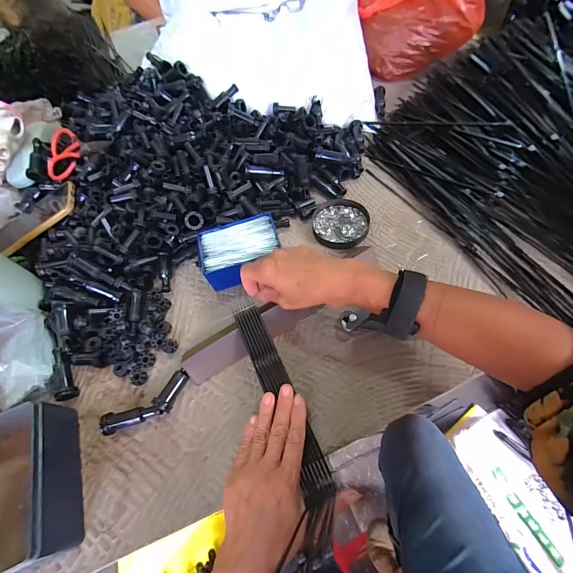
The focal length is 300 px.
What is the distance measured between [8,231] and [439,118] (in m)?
0.754

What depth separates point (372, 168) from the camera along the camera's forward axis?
533mm

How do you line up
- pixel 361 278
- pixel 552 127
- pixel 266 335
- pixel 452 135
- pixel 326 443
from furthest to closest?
pixel 452 135 → pixel 552 127 → pixel 266 335 → pixel 326 443 → pixel 361 278

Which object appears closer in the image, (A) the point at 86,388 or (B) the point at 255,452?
(B) the point at 255,452

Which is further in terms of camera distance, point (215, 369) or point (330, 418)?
point (215, 369)

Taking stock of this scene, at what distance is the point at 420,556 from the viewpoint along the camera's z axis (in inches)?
17.73

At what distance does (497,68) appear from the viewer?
491mm

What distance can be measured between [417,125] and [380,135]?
0.062 m

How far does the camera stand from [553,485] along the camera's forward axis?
0.708 ft

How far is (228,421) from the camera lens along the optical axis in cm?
34.4

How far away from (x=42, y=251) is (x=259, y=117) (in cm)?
40.3

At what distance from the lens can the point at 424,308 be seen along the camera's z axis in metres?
0.261

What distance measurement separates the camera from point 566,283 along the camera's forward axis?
1.247 feet

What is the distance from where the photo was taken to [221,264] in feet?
1.382

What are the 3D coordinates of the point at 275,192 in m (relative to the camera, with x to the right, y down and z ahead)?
(-0.017, -0.148, 0.491)

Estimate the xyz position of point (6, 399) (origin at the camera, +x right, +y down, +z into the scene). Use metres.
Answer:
(-0.350, 0.143, 0.382)

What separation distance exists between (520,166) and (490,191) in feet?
0.167

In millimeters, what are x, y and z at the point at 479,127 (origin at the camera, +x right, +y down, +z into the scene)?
(301, -247, 477)

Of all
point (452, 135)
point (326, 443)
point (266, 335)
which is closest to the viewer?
point (326, 443)

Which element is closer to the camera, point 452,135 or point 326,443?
point 326,443

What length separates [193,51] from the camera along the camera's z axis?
563 mm

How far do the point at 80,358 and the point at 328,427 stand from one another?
0.328 m

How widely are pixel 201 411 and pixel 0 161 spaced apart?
55.5 cm
